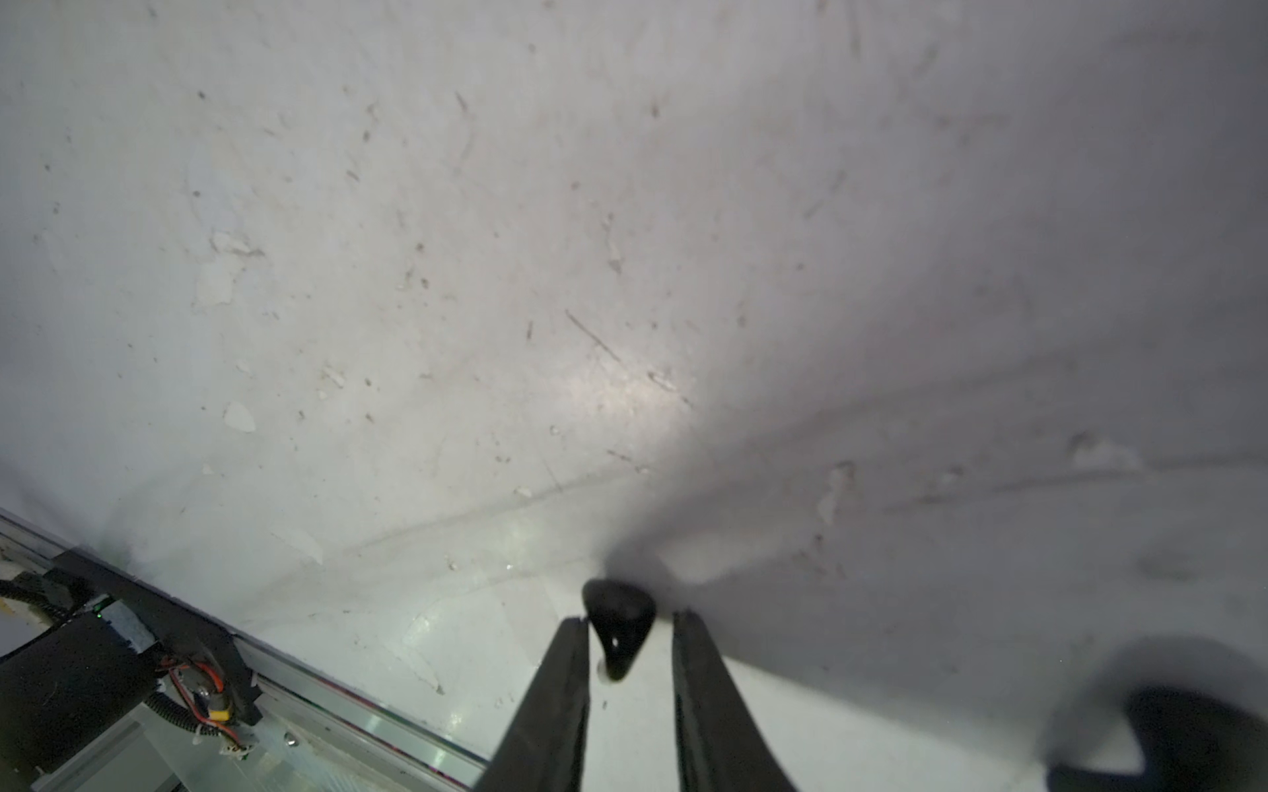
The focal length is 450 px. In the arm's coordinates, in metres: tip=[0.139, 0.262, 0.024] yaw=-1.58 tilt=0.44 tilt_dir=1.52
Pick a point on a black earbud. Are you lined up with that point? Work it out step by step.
Black earbud: pixel (621, 631)
Spot straight below the gripper: (625, 626)
Offset right in the picture ≈ -0.001 m
Offset up in the picture ≈ -0.001 m
Picture right, in the arm's axes = (cos(yaw), sin(yaw)) = (cos(-1.58), sin(-1.58)) = (-0.009, -1.000)
Picture up, in the arm's axes = (-sin(yaw), cos(yaw)) = (1.000, -0.009)
Move = offset right * picture right + offset up * picture up = -0.001 * (-0.009, -1.000) + (-0.001) * (1.000, -0.009) = (-0.001, 0.001) m
Target = tip + move = (0.139, 0.262) + (-0.001, 0.001) = (0.138, 0.263) m
Distance to move = sqrt((-0.001)^2 + 0.001^2) = 0.001 m
Lined up (within 0.02 m)? 0.001 < 0.02, so yes
